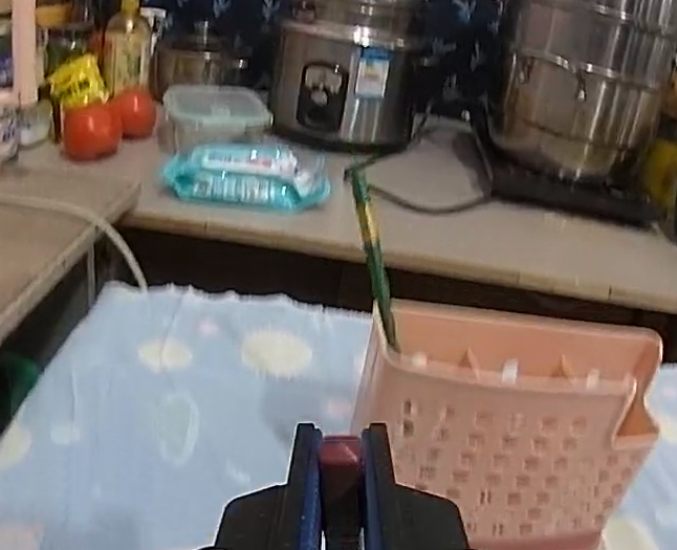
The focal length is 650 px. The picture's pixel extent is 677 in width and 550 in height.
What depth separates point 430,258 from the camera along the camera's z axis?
2.327 feet

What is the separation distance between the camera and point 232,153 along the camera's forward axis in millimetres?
791

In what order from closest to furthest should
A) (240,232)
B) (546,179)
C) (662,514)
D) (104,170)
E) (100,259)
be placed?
(662,514) < (100,259) < (240,232) < (104,170) < (546,179)

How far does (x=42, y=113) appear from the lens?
84.9 cm

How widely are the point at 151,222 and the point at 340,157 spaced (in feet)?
1.149

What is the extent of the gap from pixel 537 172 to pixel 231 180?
0.446 meters

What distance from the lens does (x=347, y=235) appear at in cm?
73.5

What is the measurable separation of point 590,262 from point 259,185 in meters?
0.420

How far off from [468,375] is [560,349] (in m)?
0.100

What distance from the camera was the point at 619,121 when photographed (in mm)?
844

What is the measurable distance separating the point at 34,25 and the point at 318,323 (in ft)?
1.419

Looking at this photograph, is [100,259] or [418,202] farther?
[418,202]

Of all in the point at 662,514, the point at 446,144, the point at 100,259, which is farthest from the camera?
the point at 446,144

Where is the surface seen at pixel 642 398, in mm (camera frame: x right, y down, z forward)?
(195, 79, 376)

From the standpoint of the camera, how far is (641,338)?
37.8cm

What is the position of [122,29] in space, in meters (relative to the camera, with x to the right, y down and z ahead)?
(-0.373, -0.422, 1.011)

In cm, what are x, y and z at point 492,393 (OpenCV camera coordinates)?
(7.6, 5.9, 31.1)

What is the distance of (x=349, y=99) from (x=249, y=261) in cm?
32.0

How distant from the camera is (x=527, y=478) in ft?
1.126

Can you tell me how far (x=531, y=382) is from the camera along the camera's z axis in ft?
1.014

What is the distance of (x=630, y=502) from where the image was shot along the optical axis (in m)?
0.433

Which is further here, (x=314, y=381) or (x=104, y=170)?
(x=104, y=170)

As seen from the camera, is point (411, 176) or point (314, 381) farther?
point (411, 176)
